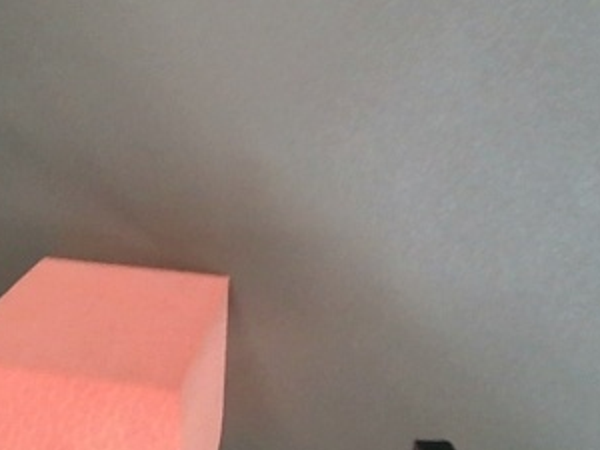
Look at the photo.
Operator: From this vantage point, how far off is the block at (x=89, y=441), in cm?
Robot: 18.4 centimeters
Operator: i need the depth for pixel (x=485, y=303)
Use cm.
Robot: 23.7 centimeters
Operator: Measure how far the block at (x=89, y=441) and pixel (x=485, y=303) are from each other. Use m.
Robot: 0.121 meters
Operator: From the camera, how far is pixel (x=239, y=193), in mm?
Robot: 231 millimeters
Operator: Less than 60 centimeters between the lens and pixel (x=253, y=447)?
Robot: yes
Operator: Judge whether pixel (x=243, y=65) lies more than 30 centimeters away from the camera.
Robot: no
